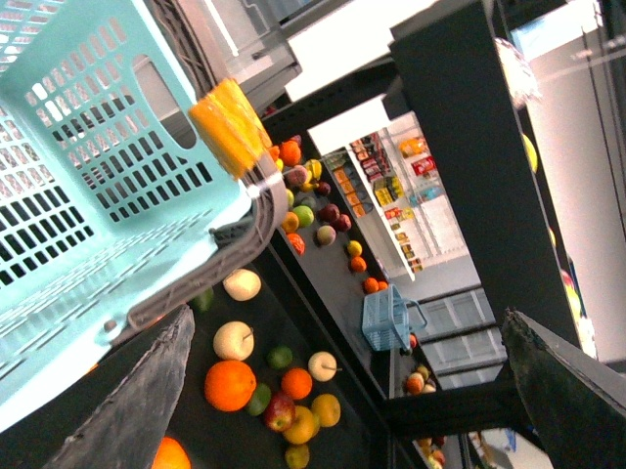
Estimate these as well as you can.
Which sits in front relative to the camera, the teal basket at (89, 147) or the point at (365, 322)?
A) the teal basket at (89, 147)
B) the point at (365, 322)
A) the teal basket at (89, 147)
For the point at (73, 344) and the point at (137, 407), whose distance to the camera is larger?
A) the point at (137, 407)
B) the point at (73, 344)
B) the point at (73, 344)
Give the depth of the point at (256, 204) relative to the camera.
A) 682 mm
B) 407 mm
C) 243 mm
C) 243 mm
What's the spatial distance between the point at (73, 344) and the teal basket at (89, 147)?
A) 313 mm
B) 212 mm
A) 313 mm
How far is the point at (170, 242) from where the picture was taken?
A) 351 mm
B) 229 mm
A) 351 mm
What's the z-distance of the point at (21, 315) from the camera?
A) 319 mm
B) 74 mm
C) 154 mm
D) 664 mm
A) 319 mm
